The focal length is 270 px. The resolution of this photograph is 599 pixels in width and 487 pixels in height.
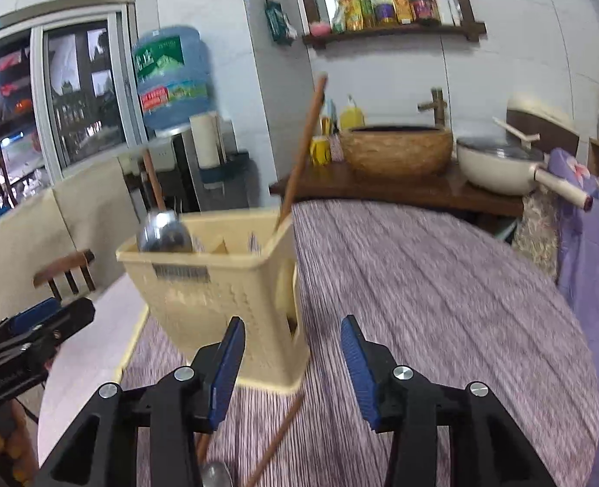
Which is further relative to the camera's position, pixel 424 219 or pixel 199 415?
pixel 424 219

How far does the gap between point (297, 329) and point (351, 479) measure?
0.139 meters

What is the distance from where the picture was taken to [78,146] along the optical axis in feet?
2.328

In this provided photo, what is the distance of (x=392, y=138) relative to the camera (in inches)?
25.40

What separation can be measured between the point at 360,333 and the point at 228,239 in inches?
6.07

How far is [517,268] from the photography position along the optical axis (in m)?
0.310

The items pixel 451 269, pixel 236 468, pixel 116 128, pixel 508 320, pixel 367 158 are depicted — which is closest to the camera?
pixel 236 468

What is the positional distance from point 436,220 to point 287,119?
69.4 cm

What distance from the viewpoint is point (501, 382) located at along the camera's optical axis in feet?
0.576

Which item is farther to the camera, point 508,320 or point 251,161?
point 251,161

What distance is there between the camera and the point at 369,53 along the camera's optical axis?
875 mm

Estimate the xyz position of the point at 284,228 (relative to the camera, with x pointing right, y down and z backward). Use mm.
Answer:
(-10, -10, -176)

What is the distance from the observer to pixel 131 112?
2.789 ft

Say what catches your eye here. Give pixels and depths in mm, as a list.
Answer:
- purple striped tablecloth [443, 286]: 316 mm
- loose chopstick [268, 451]: 167 mm

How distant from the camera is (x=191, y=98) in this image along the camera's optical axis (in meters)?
0.751

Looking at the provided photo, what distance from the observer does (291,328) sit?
0.207m

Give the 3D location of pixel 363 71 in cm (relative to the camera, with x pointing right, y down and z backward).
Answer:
(27.1, -72.6, -93.1)

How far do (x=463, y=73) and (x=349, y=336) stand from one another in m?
1.125
